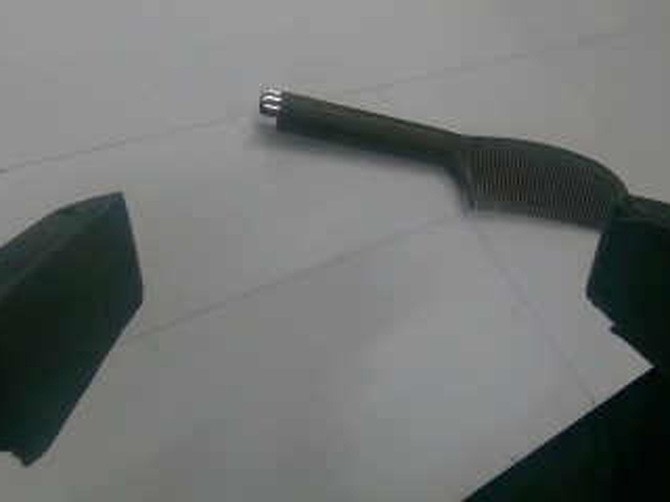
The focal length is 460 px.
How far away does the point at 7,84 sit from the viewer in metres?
0.215

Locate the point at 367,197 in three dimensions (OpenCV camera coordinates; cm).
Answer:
(1.6, -2.7, 22.9)

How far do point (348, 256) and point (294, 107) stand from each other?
0.258 ft

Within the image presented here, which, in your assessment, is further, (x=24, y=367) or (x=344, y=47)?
(x=344, y=47)

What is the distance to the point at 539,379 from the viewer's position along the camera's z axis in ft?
0.662

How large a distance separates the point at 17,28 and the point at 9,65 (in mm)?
27

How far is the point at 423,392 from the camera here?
0.617 feet

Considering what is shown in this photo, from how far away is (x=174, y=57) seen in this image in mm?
246

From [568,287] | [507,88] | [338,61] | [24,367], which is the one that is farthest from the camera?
[507,88]

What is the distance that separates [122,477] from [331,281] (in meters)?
0.107

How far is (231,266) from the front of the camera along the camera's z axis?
0.196m

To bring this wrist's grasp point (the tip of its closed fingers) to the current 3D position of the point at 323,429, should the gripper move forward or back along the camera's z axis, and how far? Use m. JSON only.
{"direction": "forward", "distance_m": 0.065}

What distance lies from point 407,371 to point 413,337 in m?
0.015

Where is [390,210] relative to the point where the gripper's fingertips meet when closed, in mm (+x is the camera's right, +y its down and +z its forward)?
(23, -16, 120)

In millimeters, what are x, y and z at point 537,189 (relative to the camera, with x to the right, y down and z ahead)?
(110, -34, 246)

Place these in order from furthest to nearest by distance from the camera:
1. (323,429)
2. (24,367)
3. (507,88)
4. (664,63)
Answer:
(664,63) → (507,88) → (323,429) → (24,367)

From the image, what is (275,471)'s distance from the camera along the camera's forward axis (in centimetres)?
16.2

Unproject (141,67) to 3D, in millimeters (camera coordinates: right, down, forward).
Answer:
(-102, -96, 238)

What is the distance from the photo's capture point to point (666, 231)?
0.072 metres

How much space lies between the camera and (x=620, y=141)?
0.957ft

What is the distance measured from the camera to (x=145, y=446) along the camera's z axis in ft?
0.516

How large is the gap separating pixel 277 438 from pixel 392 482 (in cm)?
4.6

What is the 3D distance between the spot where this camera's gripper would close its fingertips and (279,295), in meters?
0.094

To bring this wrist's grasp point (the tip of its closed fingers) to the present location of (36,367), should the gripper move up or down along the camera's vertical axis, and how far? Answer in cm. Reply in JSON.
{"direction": "down", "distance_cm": 2.1}

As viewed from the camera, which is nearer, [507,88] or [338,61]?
[338,61]

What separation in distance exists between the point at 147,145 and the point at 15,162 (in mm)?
55
